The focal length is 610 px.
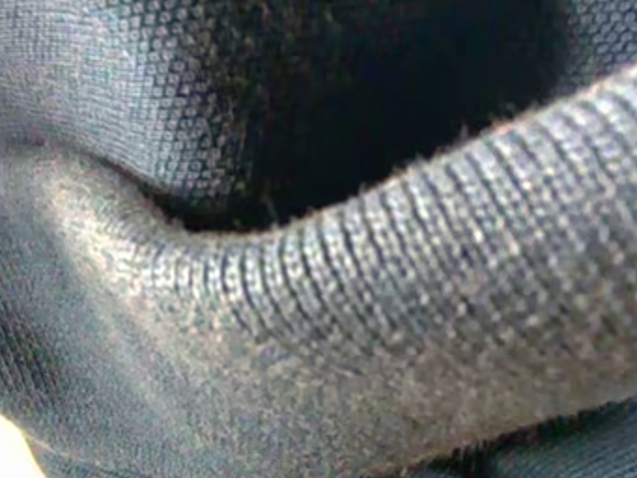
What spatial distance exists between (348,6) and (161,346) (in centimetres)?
4.6

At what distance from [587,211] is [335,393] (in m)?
0.031

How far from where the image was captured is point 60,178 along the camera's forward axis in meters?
0.081

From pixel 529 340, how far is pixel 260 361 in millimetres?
27

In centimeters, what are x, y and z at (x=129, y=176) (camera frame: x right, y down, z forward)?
(-2.4, -0.8, 7.9)

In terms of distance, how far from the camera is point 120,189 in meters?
0.077

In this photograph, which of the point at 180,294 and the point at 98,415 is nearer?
the point at 180,294

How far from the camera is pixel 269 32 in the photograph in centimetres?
7.2

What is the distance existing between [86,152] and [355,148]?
36 mm

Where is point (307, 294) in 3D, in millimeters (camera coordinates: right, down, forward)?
(-1, 5, 59)

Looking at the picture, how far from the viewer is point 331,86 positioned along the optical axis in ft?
0.253

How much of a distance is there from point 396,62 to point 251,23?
20 mm

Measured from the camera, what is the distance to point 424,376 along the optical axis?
59mm

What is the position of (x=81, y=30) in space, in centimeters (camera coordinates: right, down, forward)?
(-2.7, -2.4, 7.3)

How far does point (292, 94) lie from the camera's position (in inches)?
2.98

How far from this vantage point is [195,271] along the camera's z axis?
0.210 feet

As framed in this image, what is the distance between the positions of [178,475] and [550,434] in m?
0.058

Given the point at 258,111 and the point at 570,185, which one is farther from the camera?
the point at 258,111

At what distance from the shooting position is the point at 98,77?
2.93 inches

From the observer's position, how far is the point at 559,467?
0.094 meters

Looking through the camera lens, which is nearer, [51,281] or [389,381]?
[389,381]
